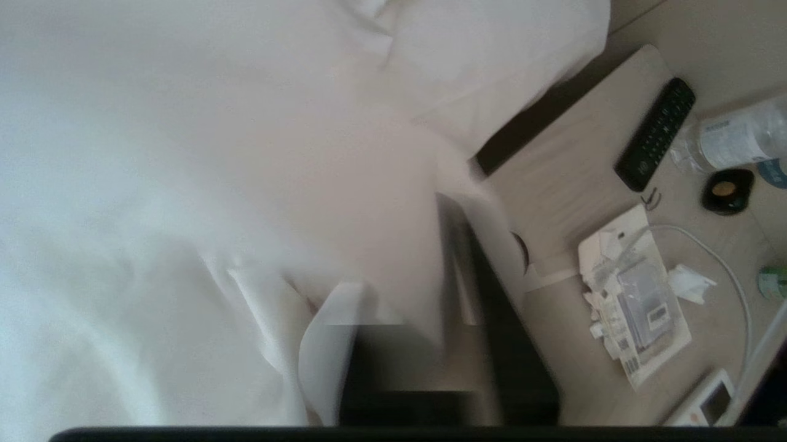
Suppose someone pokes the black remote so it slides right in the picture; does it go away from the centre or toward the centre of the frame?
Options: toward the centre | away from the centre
away from the centre
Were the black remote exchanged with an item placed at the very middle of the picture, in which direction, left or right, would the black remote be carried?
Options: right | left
left
